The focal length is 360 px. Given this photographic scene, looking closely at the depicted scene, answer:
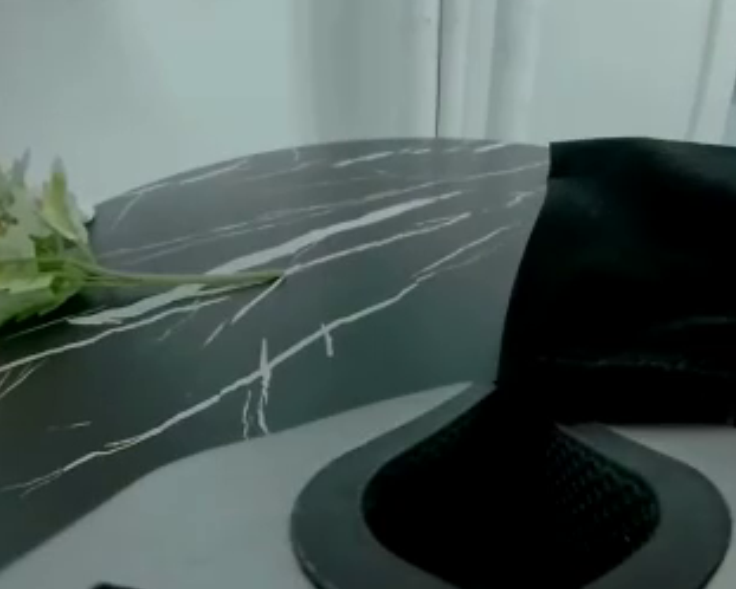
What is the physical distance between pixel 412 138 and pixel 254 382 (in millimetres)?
404

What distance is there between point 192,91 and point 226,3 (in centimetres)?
15.3

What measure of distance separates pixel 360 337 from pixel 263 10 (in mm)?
663

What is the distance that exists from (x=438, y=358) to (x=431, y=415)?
73 millimetres

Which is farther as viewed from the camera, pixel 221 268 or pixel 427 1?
pixel 427 1

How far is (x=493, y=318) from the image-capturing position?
0.603ft

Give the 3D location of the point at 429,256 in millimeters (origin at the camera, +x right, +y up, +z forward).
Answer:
(40, 24, 236)

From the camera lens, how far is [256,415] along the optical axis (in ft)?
0.516

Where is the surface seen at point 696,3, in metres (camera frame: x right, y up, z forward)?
(0.732, 0.667, 0.411)

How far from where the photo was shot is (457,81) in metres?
0.559

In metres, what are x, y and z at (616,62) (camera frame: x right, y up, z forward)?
(0.549, 0.527, 0.566)

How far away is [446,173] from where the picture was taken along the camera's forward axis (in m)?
0.352

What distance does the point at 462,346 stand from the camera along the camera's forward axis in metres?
0.172

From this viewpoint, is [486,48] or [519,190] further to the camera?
[486,48]

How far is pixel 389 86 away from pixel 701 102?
2.676 feet

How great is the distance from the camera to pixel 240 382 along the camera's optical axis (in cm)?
17.2

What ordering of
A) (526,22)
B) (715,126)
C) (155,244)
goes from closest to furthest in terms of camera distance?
(155,244) < (526,22) < (715,126)

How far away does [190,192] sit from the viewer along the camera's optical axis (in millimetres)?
356

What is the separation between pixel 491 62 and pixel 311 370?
0.617m

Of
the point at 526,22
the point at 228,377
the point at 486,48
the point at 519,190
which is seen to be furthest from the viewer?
the point at 486,48

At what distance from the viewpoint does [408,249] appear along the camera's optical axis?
245 millimetres

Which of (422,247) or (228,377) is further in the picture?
(422,247)

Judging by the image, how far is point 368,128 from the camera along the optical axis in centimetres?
80.1
